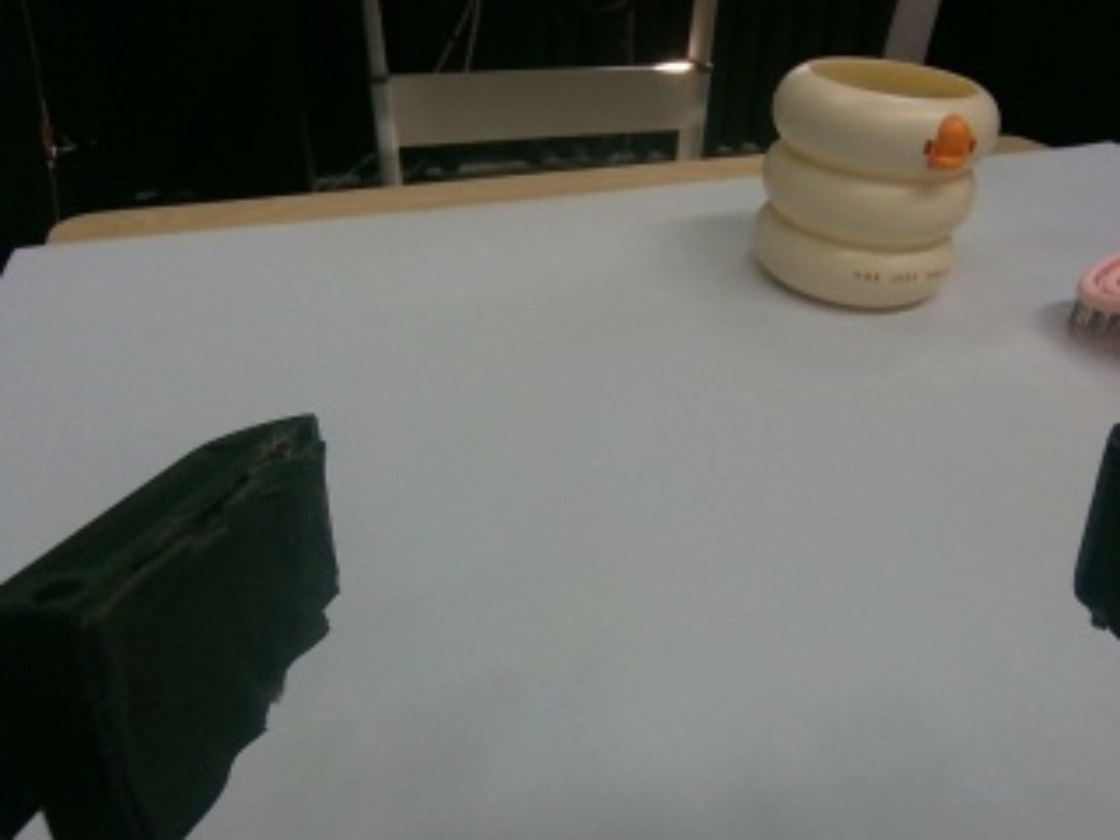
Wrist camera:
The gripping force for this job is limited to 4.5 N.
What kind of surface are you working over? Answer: I'm working over a table with a plain, pale covering on top.
Can the hand, opened 9 inches, get around the cup located at column 873, row 183? Yes or no? Answer: yes
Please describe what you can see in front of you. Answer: A pale-covered table holds a cream container shaped like three stacked rings, with an orange duck-bill decoration, and a pink brush is partly in view at the right edge. My dark gripper fingers show at the left and right sides. Behind the table there is a light-coloured frame against a dark background.
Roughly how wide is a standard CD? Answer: A standard CD is about 12 centimetres across.
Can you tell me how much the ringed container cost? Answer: No, I can't tell what it cost from the photo.
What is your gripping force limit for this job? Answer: My gripping force limit for this job is 4.5 N.
